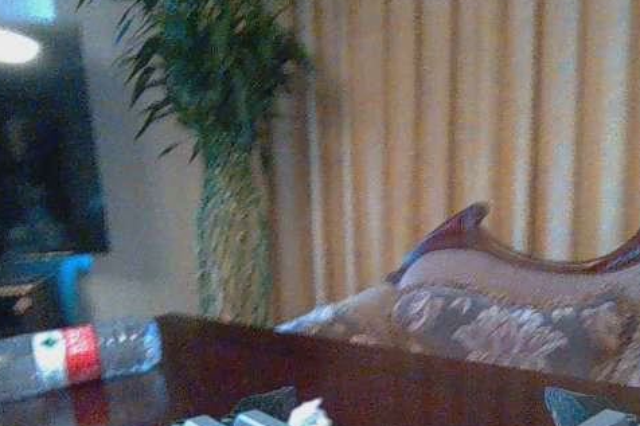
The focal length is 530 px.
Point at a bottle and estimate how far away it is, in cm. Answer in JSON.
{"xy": [23, 366], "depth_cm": 52.6}
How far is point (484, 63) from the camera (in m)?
2.185
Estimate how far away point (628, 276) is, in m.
1.562
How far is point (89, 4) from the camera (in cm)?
236.4
